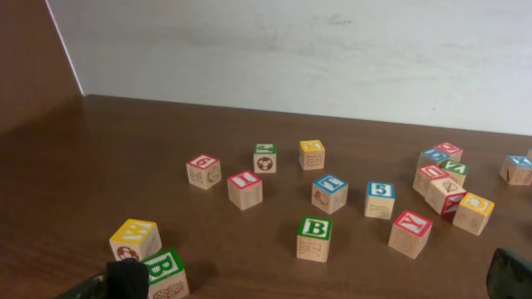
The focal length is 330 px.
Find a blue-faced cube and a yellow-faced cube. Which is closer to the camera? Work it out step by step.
Blue-faced cube: pixel (329, 185), depth ≈ 37.4 cm
Yellow-faced cube: pixel (134, 241), depth ≈ 28.7 cm
Depths: 28.7 < 37.4
Closer to the camera: yellow-faced cube
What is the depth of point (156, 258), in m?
0.271
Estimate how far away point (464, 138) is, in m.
0.568
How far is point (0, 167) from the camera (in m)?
0.434
